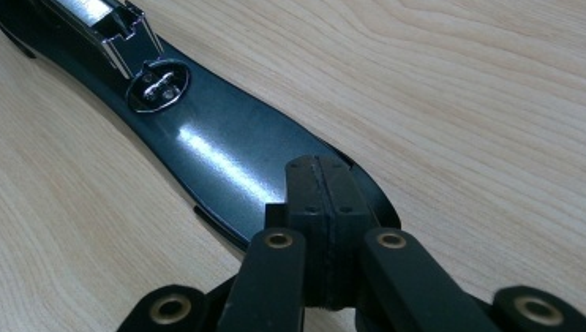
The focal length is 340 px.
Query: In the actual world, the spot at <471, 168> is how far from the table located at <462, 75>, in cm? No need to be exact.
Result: around 5 cm
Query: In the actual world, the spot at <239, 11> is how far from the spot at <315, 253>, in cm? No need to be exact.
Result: around 15 cm
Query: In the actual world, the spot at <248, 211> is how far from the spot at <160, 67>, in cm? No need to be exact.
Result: around 7 cm
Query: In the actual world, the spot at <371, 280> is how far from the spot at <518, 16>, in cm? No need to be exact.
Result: around 17 cm
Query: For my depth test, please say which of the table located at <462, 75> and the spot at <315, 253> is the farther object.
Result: the table located at <462, 75>
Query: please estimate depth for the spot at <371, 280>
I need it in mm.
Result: around 65 mm
